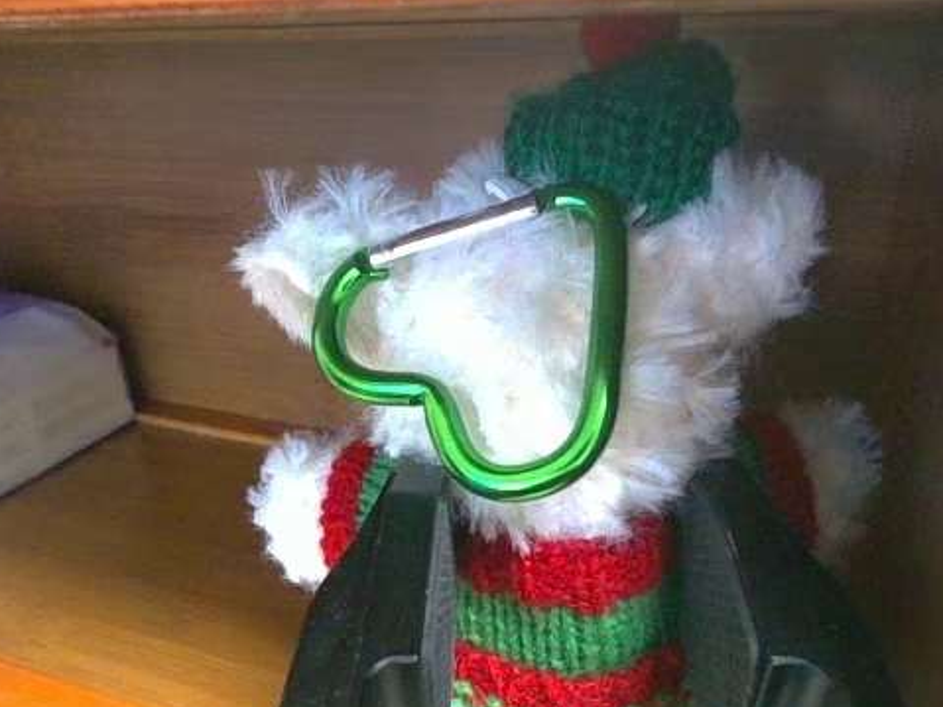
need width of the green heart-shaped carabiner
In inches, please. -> 1.3 inches
